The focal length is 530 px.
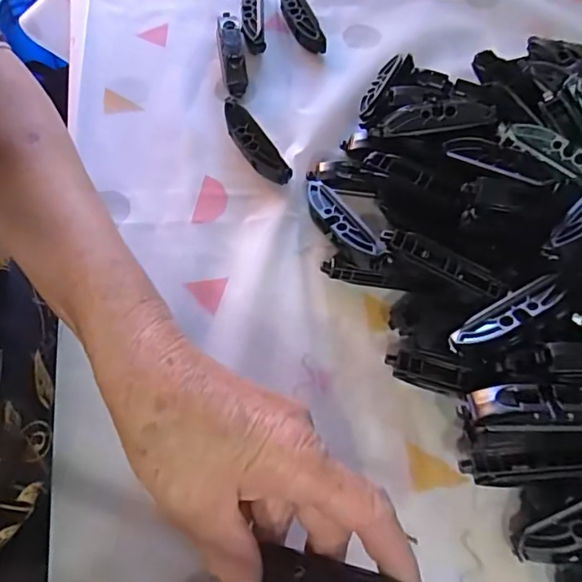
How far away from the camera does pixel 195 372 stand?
226mm

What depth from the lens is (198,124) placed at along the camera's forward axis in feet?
1.248

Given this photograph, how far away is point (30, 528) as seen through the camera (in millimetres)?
357

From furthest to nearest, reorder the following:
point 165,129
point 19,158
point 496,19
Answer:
point 496,19, point 165,129, point 19,158

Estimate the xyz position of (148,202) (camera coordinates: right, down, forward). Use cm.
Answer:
(-10.1, -6.4, 35.3)

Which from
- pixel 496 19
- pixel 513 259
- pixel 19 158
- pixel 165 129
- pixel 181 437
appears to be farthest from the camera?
pixel 496 19

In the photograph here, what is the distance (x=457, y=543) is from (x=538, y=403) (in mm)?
85

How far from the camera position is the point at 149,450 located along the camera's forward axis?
0.706 feet

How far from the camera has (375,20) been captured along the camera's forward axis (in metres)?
0.432

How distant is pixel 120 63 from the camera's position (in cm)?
39.0

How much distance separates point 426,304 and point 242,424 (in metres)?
0.164

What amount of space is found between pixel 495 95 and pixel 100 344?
12.26 inches

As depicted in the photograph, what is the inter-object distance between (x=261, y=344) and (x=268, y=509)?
9.3 centimetres

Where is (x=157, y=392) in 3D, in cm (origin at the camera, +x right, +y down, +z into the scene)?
(-5.5, 3.9, 21.5)

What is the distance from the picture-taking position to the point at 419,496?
310 mm

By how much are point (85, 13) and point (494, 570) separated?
0.474 metres

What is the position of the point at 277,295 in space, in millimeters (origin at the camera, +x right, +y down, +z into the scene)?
(-11, 0, 337)

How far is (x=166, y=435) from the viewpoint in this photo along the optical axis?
213 millimetres

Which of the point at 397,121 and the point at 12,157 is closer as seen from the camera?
the point at 12,157

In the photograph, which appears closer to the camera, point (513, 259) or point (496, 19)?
point (513, 259)

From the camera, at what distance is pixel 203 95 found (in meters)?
0.387

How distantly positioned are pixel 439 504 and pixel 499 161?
19.8cm

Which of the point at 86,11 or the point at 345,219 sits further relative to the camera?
the point at 86,11
